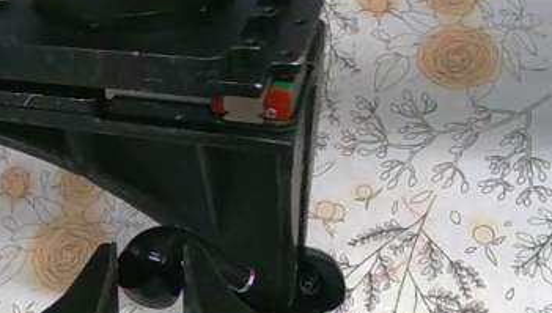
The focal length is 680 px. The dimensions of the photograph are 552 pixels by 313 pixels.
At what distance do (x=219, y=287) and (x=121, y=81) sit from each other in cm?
6.6

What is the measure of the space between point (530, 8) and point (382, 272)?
0.164m

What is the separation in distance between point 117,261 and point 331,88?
0.236m

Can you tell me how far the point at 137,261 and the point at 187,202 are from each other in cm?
6.3

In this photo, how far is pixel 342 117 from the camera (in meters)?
0.353

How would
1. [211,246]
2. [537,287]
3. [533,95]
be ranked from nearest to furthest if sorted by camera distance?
[211,246], [537,287], [533,95]

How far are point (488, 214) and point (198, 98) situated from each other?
19.5cm

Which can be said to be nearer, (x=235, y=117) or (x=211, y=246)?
(x=235, y=117)

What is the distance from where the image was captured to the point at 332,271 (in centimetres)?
21.8

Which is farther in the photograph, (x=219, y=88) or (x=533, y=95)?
(x=533, y=95)

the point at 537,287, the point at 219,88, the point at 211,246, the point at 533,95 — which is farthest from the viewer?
the point at 533,95

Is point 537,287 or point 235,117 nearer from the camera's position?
point 235,117

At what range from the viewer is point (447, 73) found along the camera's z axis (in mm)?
360

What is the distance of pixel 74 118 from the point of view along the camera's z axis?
0.567 ft

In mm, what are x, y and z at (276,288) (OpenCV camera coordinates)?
(-1, 41, 213)

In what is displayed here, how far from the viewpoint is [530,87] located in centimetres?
35.1

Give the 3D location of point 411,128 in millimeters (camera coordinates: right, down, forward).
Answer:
(64, -14, 346)

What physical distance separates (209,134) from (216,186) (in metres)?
0.025

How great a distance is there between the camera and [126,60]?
15.6 centimetres

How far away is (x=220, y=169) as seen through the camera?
185mm

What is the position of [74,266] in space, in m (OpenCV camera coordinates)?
(-0.101, 0.055, 0.326)

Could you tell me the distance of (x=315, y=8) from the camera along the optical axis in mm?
191

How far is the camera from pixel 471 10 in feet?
1.238
